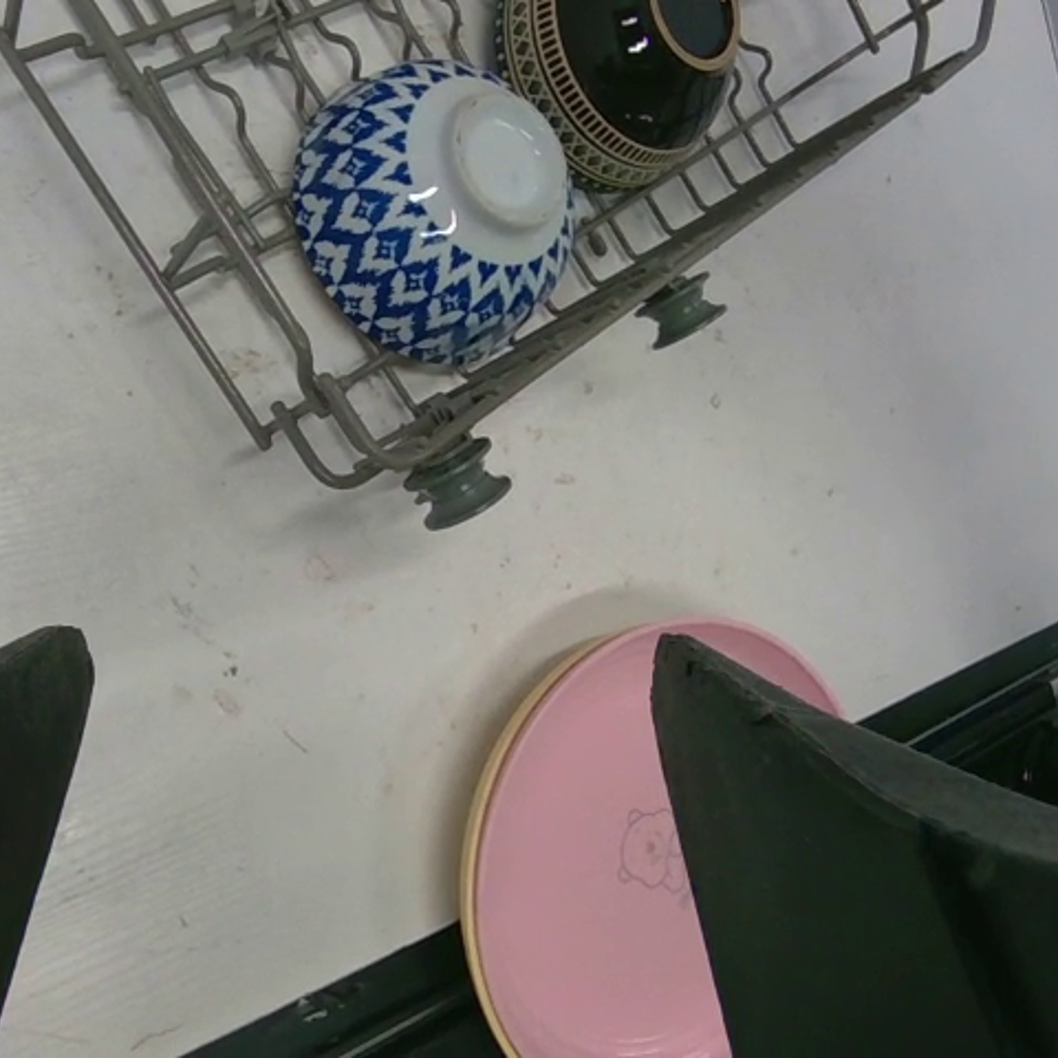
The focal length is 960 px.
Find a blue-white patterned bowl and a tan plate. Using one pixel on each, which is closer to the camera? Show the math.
Blue-white patterned bowl: pixel (435, 219), depth ~ 32.6 cm
Tan plate: pixel (565, 666), depth ~ 36.9 cm
Compare the depths: 32.6 < 36.9
Answer: blue-white patterned bowl
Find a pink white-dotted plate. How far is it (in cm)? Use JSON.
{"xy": [589, 968], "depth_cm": 38.0}
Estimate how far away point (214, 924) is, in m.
0.324
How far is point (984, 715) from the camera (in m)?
0.540
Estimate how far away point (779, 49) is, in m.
0.510
